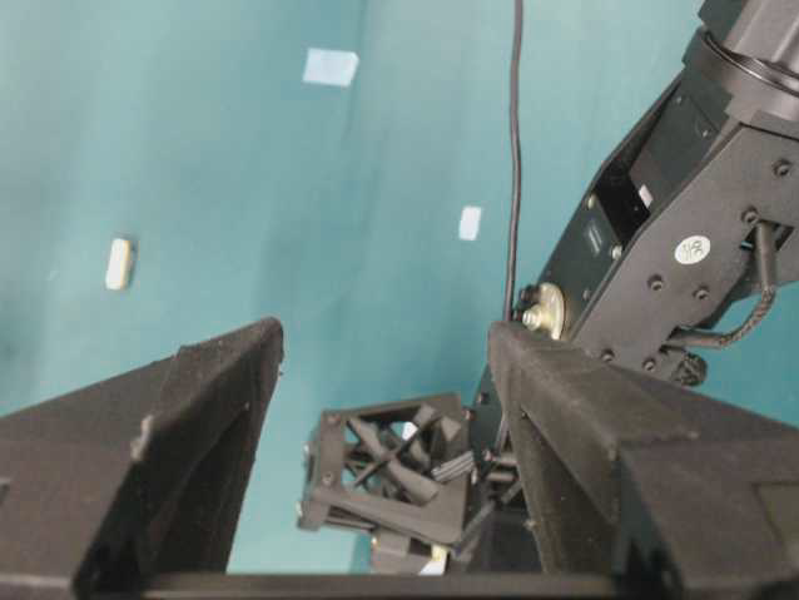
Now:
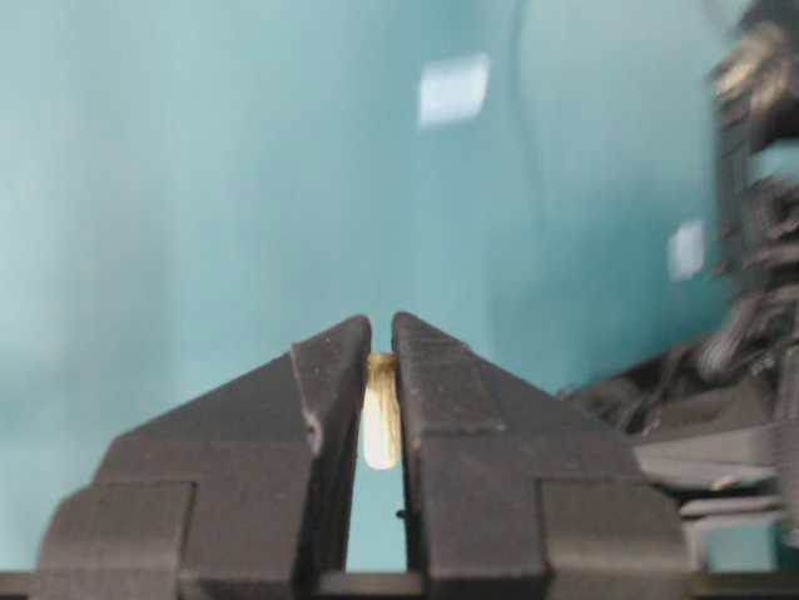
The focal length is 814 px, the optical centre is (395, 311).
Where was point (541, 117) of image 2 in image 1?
[391, 100]
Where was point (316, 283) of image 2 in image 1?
[193, 182]
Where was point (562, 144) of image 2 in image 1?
[402, 125]
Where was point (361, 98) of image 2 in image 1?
[260, 48]
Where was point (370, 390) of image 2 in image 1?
moved
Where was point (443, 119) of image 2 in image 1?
[320, 82]
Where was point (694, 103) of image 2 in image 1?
[500, 120]
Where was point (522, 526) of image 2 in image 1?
on the gripper
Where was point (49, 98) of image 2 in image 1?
out of view
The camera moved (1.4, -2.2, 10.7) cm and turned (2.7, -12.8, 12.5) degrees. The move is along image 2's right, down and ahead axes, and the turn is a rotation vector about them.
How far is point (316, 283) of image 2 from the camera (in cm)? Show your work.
Same point in image 1: (193, 182)
Lens distortion: small
Without the rotation = (193, 182) rotated by (-2.7, 12.8, -12.5) degrees = (360, 250)
Parallax in x = 360 - 316 = 44 px
Pixels from centre = 360 - 395 = -35 px
Depth = (focal length × move right - pixels from centre × move ahead) / parallax = (814 × 1.4 - (-35) × 10.7) / 44 = (1139.6 - (-374.5)) / 44 = 1514.1 / 44 = 34.4 cm
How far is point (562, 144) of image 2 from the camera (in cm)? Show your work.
Same point in image 1: (402, 125)
Lens distortion: small
Without the rotation = (402, 125) rotated by (-2.7, 12.8, -12.5) degrees = (547, 144)
Parallax in x = 547 - 562 = -15 px
Pixels from centre = 547 - 395 = 152 px
Depth = (focal length × move right - pixels from centre × move ahead) / parallax = (814 × 1.4 - 152 × 10.7) / (-15) = (1139.6 - 1626.4) / (-15) = -486.8 / (-15) = 32.5 cm
